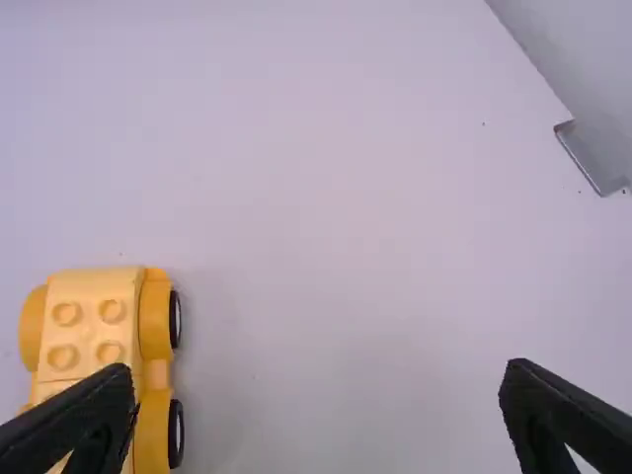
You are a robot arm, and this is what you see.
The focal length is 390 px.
Estimate the distance between the camera and pixel (103, 300). (Unit: inches) Reply in plain English. -> About 5.9 inches from the camera.
Estimate the distance between the camera and pixel (246, 392). (Unit: inches) Reply in plain English. -> About 7.2 inches from the camera.
Estimate the distance between the camera and pixel (207, 282). (Unit: inches) Reply in plain English. -> About 7.9 inches from the camera.
